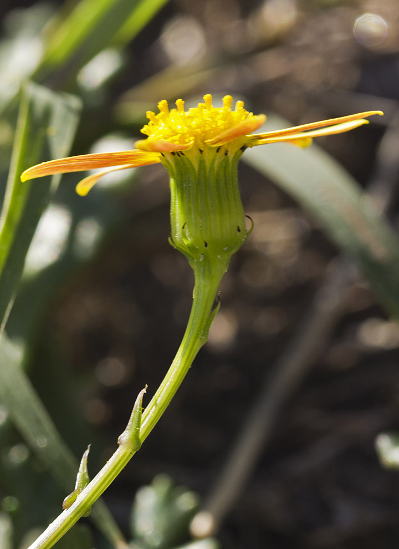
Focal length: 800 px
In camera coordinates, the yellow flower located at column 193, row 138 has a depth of 5.5 cm.
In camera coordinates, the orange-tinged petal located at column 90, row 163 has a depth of 5.4 cm.
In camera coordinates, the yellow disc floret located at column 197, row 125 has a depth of 5.5 cm.
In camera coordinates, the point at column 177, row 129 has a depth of 5.6 cm.
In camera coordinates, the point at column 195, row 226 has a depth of 5.4 cm.
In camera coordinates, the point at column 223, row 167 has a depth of 5.5 cm.
